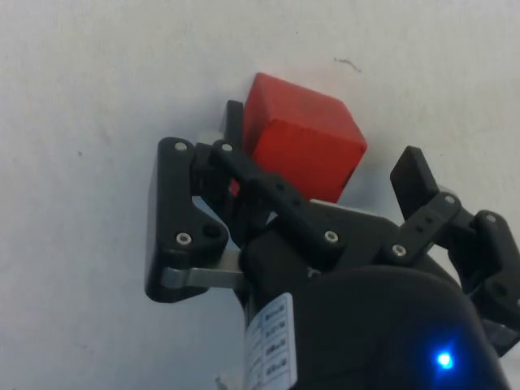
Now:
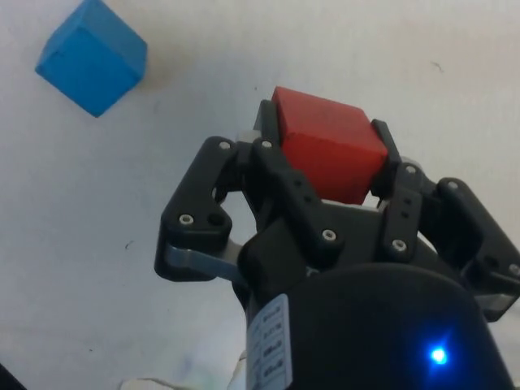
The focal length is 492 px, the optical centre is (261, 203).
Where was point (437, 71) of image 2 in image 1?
[348, 70]
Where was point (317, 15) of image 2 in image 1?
[119, 25]
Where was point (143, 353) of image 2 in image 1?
out of view
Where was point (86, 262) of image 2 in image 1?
out of view
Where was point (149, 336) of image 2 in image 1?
out of view
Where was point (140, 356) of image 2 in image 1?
out of view
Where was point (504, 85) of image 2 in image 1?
[468, 68]
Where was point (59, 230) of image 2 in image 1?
out of view
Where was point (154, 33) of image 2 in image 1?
out of view
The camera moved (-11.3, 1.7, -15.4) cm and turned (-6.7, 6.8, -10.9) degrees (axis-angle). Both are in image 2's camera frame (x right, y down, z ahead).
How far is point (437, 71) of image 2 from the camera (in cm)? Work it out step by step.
Match in image 1: (348, 70)
Lens distortion: small
Without the rotation = (348, 70) rotated by (6.7, -6.8, 10.9) degrees = (321, 23)
Parallax in x = 321 - 437 = -116 px
Pixels from centre = 321 - 261 = 60 px
Depth = (focal length * move right - pixels from centre * move ahead) / parallax = (492 * (-11.3) - 60 * (-15.4)) / (-116) = (-5559.6 - (-924)) / (-116) = -4635.6 / (-116) = 40.0 cm
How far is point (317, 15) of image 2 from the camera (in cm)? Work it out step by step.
Match in image 1: (119, 25)
Lens distortion: small
Without the rotation = (119, 25) rotated by (6.7, -6.8, 10.9) degrees = (90, -84)
Parallax in x = 90 - 317 = -227 px
Pixels from centre = 90 - 261 = -171 px
Depth = (focal length * move right - pixels from centre * move ahead) / parallax = (492 * (-11.3) - (-171) * (-15.4)) / (-227) = (-5559.6 - 2633.4) / (-227) = -8193 / (-227) = 36.1 cm
